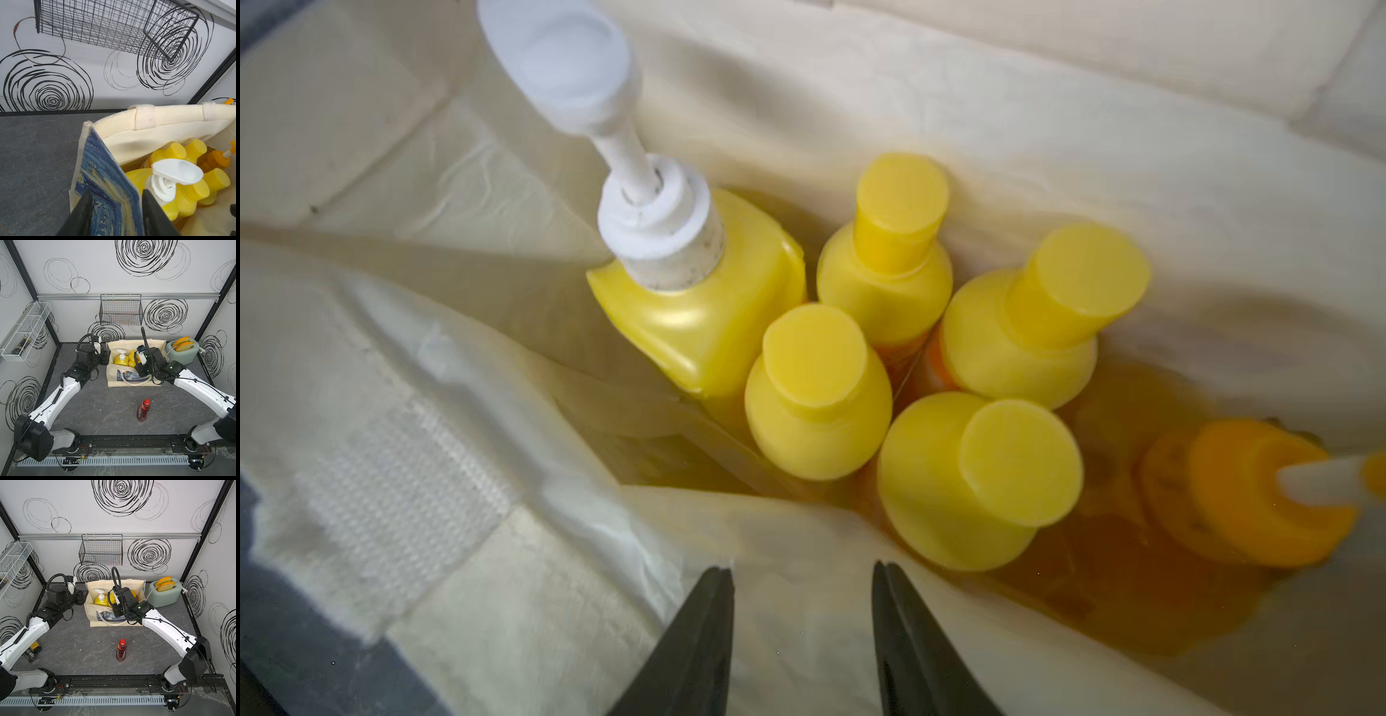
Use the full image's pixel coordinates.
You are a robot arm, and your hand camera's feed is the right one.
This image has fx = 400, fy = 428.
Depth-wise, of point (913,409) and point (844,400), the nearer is point (844,400).
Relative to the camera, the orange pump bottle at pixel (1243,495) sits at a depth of 101 mm.
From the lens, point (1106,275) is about 107 mm away.
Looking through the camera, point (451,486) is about 93 mm away.
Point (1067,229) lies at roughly 113 mm from the camera.
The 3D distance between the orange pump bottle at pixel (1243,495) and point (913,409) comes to 84 mm.
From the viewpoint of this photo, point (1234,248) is 110 mm away.
